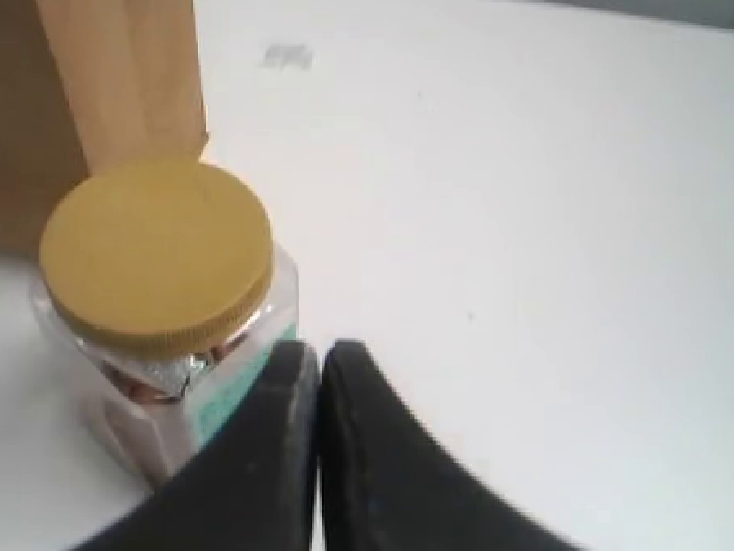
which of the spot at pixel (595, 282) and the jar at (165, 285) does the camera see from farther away the spot at pixel (595, 282)
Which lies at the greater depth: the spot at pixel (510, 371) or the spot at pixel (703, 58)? the spot at pixel (703, 58)
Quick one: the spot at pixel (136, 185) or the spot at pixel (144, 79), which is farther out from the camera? the spot at pixel (144, 79)
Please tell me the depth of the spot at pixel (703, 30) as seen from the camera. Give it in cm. 69.4cm
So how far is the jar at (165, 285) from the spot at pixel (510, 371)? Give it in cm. 24.3cm
